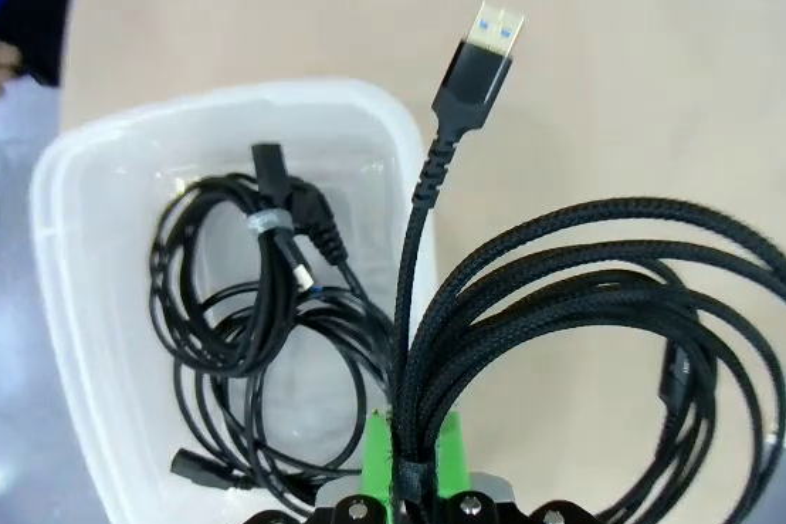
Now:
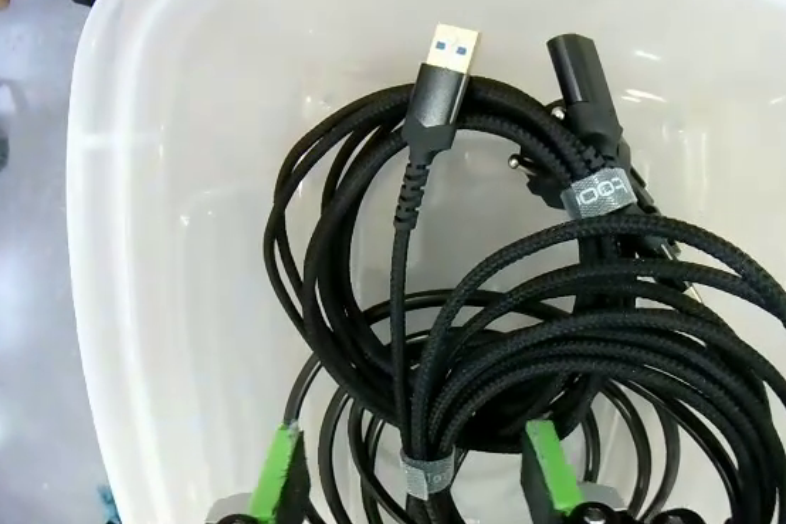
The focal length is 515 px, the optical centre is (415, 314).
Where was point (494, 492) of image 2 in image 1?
[308, 413]
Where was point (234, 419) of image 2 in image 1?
[139, 368]
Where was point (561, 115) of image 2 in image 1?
[256, 186]
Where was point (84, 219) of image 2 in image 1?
[47, 265]
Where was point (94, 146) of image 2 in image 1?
[47, 234]
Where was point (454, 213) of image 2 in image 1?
[247, 238]
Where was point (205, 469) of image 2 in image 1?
[119, 392]
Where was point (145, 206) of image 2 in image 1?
[74, 256]
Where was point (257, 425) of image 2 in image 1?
[156, 374]
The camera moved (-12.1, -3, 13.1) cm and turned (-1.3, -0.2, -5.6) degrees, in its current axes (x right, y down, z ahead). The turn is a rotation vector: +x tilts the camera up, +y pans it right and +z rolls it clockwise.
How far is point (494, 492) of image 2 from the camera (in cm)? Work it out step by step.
In image 1: (308, 413)
Lens distortion: too large to triangulate
Estimated depth ≈ 23.8 cm
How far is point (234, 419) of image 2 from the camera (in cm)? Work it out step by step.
In image 1: (139, 368)
Lens distortion: too large to triangulate
Estimated depth ≈ 19.0 cm
